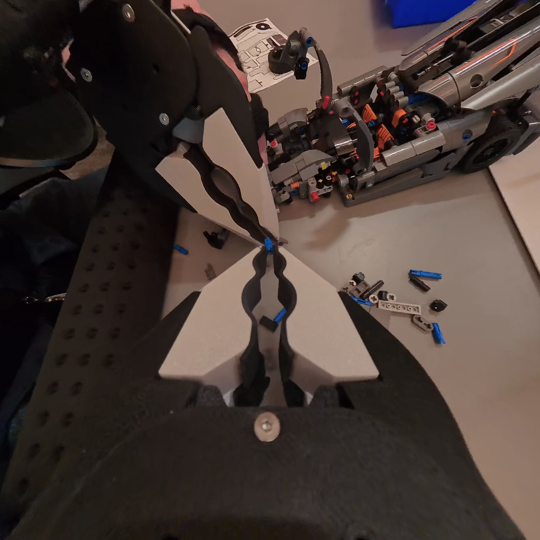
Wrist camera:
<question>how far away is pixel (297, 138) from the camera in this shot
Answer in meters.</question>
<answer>0.235</answer>
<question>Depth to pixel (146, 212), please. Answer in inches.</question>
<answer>9.6</answer>
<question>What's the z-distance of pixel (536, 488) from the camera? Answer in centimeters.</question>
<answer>14.0</answer>
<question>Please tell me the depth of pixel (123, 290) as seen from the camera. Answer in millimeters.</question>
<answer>212</answer>
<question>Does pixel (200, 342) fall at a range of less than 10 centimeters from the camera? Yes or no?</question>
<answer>Yes</answer>
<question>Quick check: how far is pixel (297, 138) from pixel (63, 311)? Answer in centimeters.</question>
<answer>28.5</answer>
